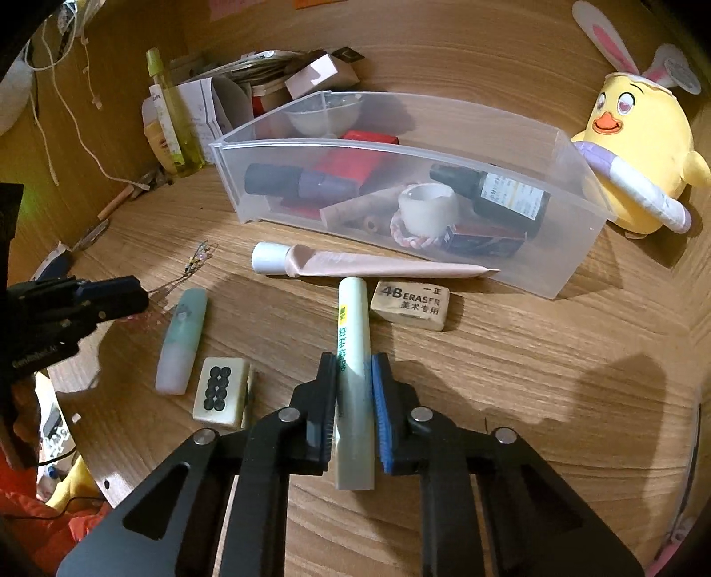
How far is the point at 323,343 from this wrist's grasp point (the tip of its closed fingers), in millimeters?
24

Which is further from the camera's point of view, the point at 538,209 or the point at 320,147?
the point at 320,147

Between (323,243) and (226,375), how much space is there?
115 mm

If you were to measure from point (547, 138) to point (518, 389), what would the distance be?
0.758 ft

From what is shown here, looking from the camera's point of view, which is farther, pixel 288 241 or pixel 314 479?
pixel 288 241

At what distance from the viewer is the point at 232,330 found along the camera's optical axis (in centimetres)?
15.5

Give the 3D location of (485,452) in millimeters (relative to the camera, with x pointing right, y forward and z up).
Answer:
(38, 61, -45)

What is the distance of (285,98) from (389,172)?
283 millimetres

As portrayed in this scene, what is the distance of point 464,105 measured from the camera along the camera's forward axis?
198 mm

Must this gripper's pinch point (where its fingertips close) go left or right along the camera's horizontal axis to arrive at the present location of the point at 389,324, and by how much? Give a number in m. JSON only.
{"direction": "right", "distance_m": 0.020}

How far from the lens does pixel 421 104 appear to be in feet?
0.710

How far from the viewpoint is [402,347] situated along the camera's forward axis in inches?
5.43

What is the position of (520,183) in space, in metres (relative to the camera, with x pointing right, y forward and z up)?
(0.078, 0.101, 0.051)

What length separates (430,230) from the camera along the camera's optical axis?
15.4cm

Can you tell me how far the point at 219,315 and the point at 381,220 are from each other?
0.391ft

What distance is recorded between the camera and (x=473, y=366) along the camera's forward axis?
0.414ft

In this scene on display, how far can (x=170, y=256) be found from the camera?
0.693ft

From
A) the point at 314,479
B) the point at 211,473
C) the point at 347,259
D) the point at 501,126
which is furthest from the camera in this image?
the point at 501,126

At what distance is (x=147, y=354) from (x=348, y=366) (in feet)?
0.466

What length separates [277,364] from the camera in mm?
139

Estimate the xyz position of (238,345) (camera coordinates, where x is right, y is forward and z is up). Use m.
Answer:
(-0.065, 0.148, -0.030)

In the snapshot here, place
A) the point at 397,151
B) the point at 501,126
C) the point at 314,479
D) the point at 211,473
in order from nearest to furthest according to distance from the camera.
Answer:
the point at 211,473
the point at 314,479
the point at 397,151
the point at 501,126

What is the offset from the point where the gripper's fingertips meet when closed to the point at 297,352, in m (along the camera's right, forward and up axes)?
(-0.030, 0.013, 0.006)

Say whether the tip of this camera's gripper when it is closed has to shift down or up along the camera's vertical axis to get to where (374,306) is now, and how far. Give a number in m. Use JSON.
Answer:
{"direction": "up", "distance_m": 0.030}

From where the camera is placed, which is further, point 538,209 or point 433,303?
point 433,303

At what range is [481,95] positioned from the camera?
25.7 cm

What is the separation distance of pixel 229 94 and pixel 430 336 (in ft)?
1.145
